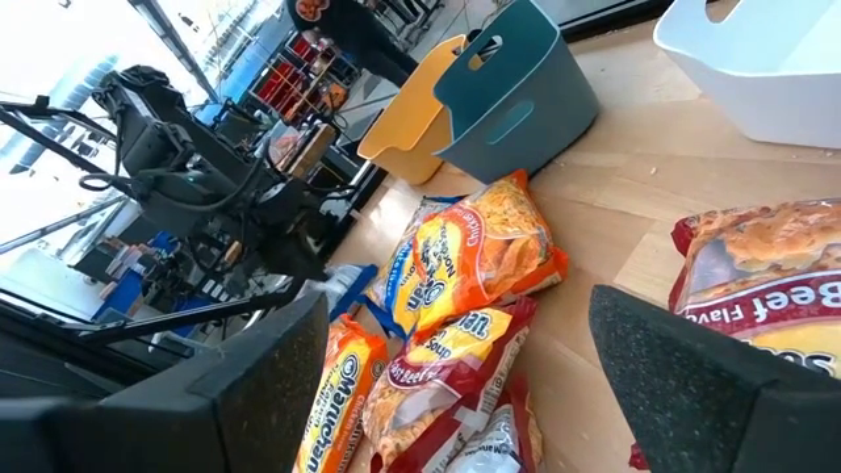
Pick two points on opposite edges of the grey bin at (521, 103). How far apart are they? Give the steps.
Physical size ≈ 12.7 cm
Opposite edges: (452, 162), (566, 48)
Size in the image = sqrt((566 - 452)^2 + (162 - 48)^2) = 161 px
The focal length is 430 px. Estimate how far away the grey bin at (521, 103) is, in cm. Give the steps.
Distance = focal length * physical size / size in the image = 430 * 12.7 / 161 = 33.9 cm
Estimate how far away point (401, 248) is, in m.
0.421
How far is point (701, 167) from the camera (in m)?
0.256
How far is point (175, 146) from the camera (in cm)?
48.4
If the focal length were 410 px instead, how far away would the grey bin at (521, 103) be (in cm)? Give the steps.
Distance = focal length * physical size / size in the image = 410 * 12.7 / 161 = 32.3 cm
